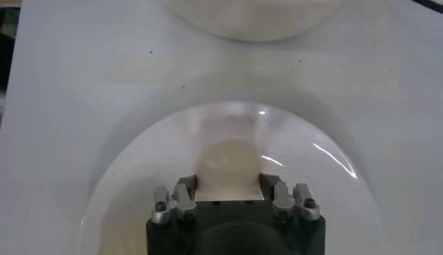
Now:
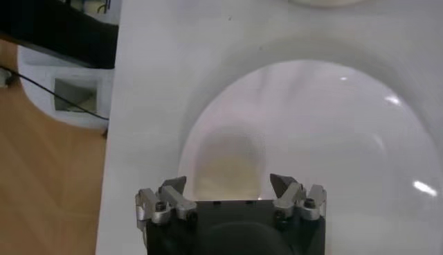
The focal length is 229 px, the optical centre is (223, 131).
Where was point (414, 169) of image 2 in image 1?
[351, 214]
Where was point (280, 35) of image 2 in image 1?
[207, 71]
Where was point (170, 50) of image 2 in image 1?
[80, 89]
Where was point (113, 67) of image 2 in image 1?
hidden
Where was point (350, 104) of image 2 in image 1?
[282, 145]
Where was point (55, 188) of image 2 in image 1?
out of view
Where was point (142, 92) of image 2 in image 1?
[44, 138]
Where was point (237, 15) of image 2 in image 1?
[159, 49]
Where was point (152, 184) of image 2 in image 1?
[52, 254]
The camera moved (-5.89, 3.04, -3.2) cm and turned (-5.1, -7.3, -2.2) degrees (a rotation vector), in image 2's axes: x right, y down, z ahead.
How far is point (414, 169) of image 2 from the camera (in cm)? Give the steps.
In image 1: (351, 214)
Lens distortion: small
Without the rotation = (351, 214) rotated by (5.1, 7.3, 2.2) degrees = (385, 203)
Parallax in y = 203 - 169 = 34 px
Pixels from centre = 203 - 131 = 72 px
Depth = (focal length × move down - pixels from centre × move ahead) / parallax = (229 × 3.04 - 72 × (-3.2)) / 34 = (696.16 - (-230.4)) / 34 = 926.56 / 34 = 27.3 cm
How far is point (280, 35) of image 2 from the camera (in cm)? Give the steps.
In image 1: (207, 71)
Lens distortion: small
Without the rotation = (207, 71) rotated by (5.1, 7.3, 2.2) degrees = (239, 49)
Parallax in x = 239 - 280 = -41 px
Pixels from centre = 239 - 223 = 16 px
Depth = (focal length × move right - pixels from centre × move ahead) / parallax = (229 × (-5.89) - 16 × (-3.2)) / (-41) = (-1348.81 - (-51.2)) / (-41) = -1297.61 / (-41) = 31.6 cm
